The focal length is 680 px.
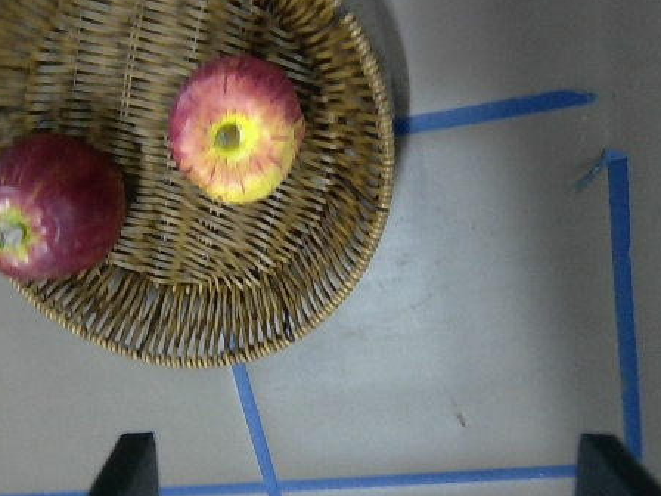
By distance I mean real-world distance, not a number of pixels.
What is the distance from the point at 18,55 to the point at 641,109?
0.32m

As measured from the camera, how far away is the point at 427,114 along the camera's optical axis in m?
0.36

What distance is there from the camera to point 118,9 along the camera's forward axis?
337 mm

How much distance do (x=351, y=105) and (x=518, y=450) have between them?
0.793 ft

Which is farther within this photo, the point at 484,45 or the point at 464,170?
the point at 464,170

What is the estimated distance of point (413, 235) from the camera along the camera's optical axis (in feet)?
1.26

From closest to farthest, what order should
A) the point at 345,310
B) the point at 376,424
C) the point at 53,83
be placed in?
1. the point at 53,83
2. the point at 345,310
3. the point at 376,424

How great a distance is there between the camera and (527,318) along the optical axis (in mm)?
395

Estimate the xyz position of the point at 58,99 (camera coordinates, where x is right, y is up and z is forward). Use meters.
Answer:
(-0.147, 0.080, 0.360)

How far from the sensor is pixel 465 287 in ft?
1.29

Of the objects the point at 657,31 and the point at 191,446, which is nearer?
the point at 657,31

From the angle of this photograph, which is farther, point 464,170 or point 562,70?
point 464,170

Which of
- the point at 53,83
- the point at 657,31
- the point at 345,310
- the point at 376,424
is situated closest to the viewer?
the point at 657,31

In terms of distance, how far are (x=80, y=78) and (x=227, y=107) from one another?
10.5cm

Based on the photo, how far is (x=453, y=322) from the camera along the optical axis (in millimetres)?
402

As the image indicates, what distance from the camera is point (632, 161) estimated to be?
1.168 ft

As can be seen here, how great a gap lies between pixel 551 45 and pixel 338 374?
22.2 cm

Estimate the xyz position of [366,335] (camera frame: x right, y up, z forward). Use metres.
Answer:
(0.021, -0.052, 0.411)

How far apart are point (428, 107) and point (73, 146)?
18.7cm

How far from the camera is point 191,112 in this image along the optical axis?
307 mm

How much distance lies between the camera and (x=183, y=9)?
33.4cm

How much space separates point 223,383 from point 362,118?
0.20 meters

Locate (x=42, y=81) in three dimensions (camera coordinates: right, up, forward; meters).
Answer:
(-0.153, 0.088, 0.353)
